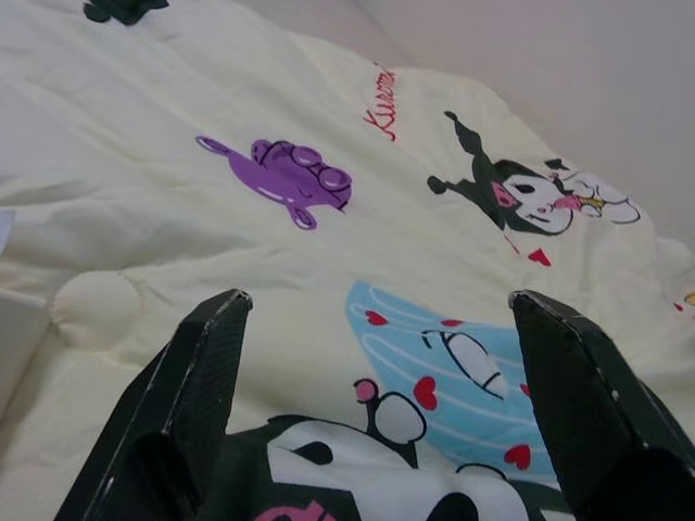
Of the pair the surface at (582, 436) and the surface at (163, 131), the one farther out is the surface at (163, 131).
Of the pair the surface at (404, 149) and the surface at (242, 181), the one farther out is the surface at (404, 149).
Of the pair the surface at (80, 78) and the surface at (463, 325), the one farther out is the surface at (80, 78).
